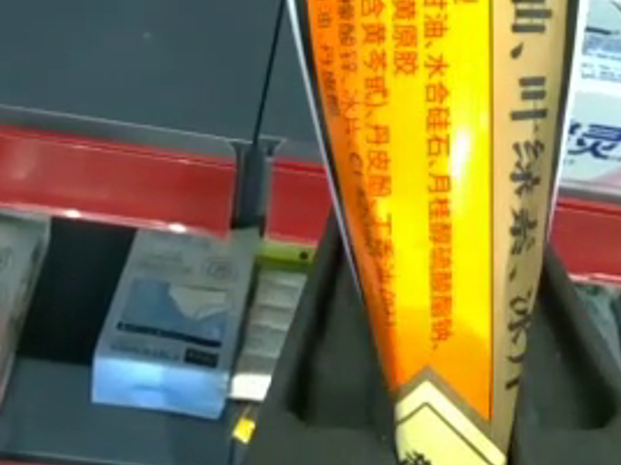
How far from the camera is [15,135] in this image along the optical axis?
1.131 feet

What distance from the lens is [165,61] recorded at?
382mm

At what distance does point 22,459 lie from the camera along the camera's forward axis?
0.682 meters

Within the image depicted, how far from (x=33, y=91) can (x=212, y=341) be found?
15.64 inches

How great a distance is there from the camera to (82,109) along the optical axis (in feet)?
1.154

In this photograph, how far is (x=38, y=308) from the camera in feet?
2.505

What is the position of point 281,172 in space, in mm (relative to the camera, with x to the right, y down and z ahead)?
(-13, -27, 345)

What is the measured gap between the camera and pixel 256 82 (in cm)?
37.9

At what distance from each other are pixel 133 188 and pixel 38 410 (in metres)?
0.429

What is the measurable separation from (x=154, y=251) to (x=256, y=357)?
0.159 metres

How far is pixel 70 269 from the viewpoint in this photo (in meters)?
0.792

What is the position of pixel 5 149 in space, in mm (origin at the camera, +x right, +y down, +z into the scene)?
(-135, -37, 347)

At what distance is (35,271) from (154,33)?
440 millimetres

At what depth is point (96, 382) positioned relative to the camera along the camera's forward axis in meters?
0.702

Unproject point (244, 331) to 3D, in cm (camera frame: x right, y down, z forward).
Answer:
(-6.3, 9.5, 73.3)

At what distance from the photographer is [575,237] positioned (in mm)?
354

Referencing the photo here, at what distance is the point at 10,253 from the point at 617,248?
594 millimetres

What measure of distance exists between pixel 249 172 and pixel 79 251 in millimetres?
500
